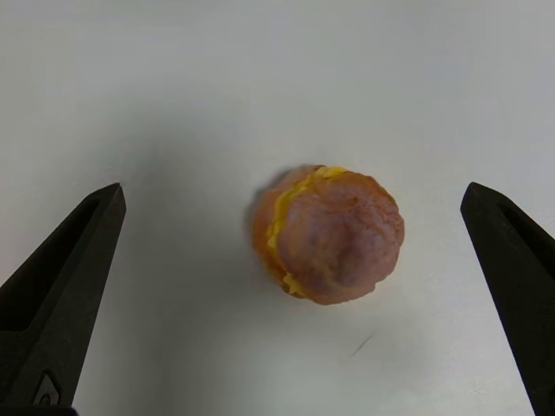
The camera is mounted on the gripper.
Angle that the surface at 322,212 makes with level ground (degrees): 17
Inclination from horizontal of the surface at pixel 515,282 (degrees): 86
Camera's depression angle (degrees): 79
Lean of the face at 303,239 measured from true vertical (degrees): 66
